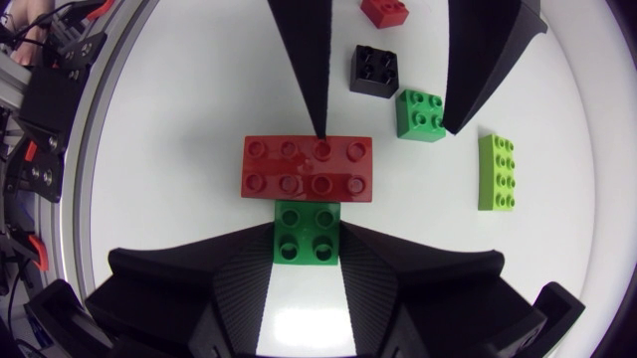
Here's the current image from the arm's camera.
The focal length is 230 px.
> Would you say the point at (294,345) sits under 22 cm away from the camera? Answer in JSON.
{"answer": true}
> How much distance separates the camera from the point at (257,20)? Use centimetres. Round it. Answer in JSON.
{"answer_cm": 17}
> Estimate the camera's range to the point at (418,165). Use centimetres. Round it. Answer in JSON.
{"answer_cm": 15}
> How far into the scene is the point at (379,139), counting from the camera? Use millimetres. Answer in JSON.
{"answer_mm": 153}
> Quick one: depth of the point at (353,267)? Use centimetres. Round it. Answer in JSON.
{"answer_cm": 7}
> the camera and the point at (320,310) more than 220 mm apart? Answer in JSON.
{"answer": false}
